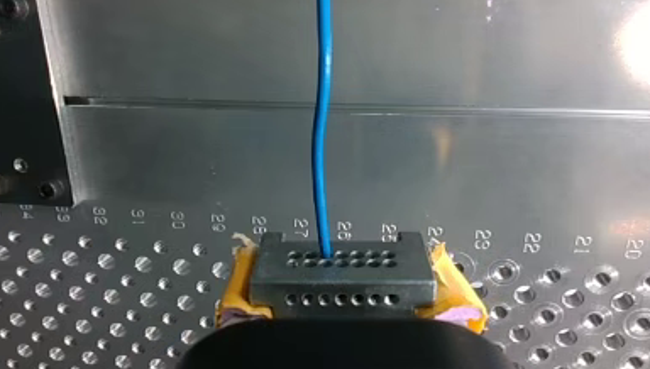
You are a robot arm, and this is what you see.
**Between pixel <468, 254> and pixel <224, 119>, how far is it? (in cm)**
They're about 12.2 cm apart.

**Measure the straight-line distance from pixel <638, 227> to pixel <195, 159>. (in cm)**
18.9 cm

**Say the depth of pixel <195, 159>. (in cm)**
23.2 cm or so.

**Distance of pixel <638, 227> from the lens? (in cm)**
About 20.4 cm.

**Judging from the image, how far is pixel <488, 51> from pixel <19, 41>? (in cm)**
It's about 19.6 cm.

**For this image, determine the depth of pixel <488, 51>. (in cm)**
Somewhere near 19.4 cm.

**Let me know the depth of pixel <224, 119>. (in cm)**
22.3 cm or so.

**Give me the range from the camera to pixel <263, 43>. (in cm)**
Roughly 20.9 cm.

